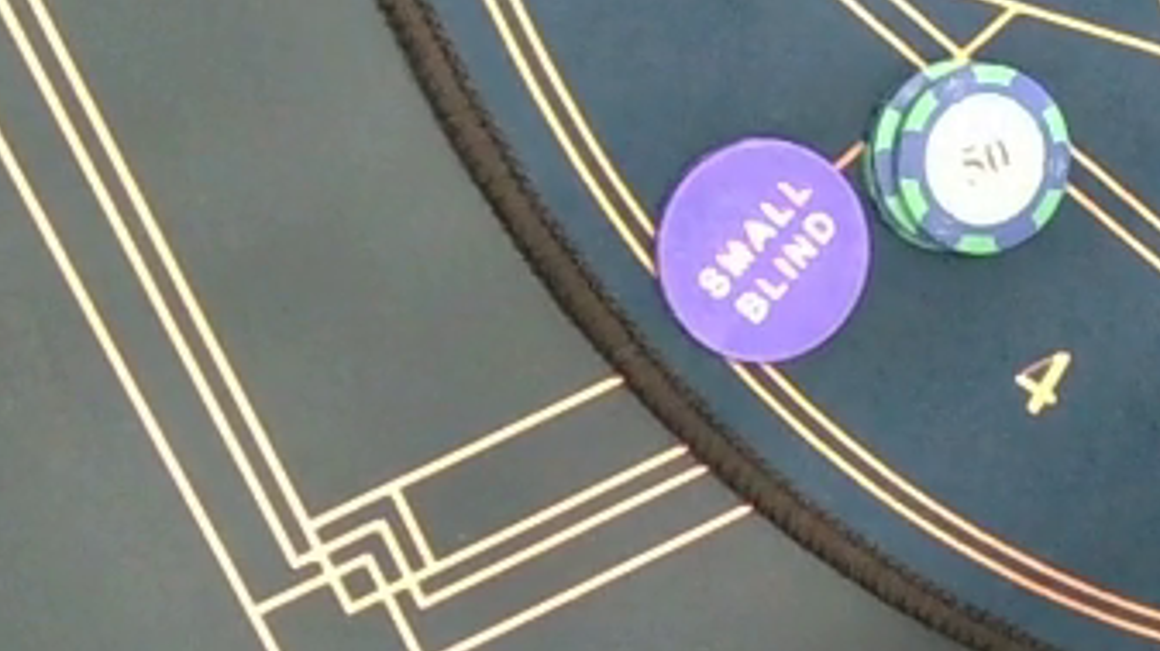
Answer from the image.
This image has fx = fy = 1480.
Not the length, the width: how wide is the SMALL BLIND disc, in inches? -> Around 1.9 inches
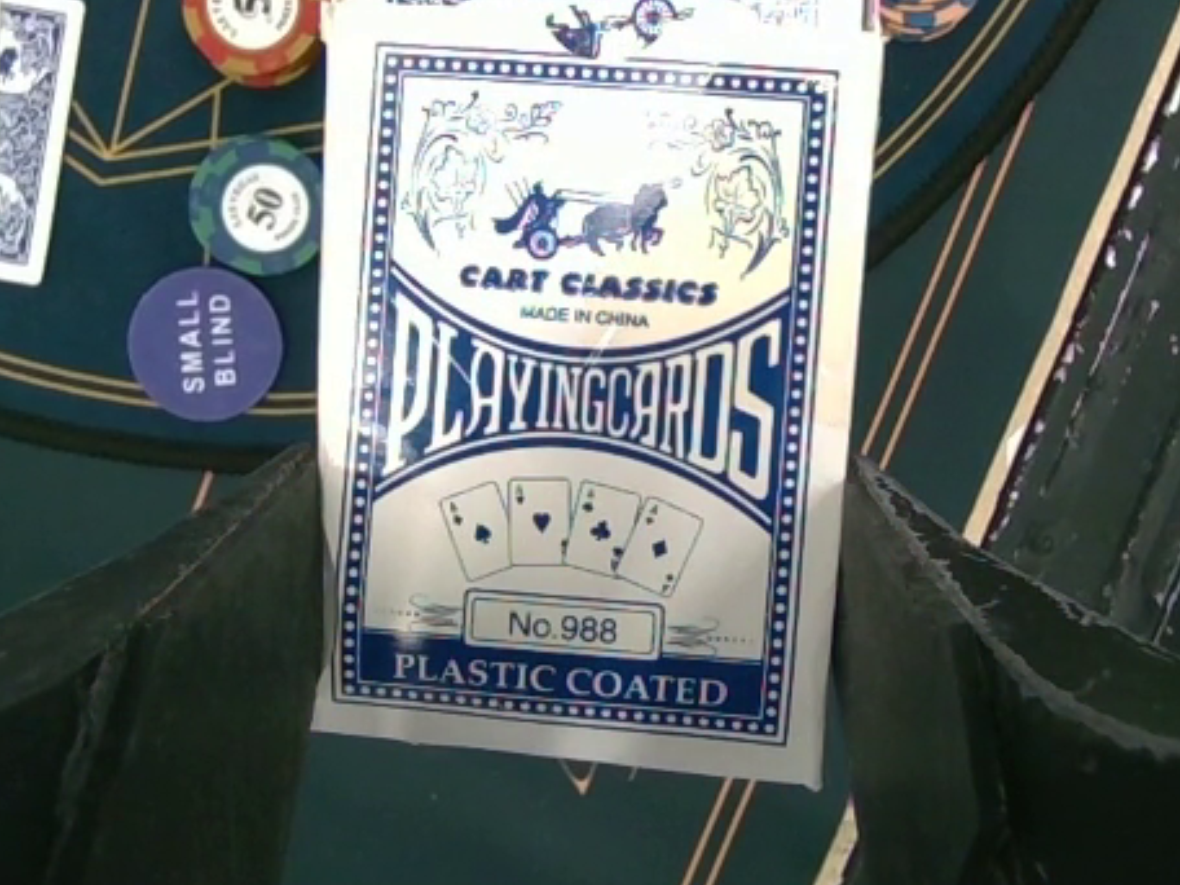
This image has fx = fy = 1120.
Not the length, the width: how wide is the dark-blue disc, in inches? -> Around 1.9 inches
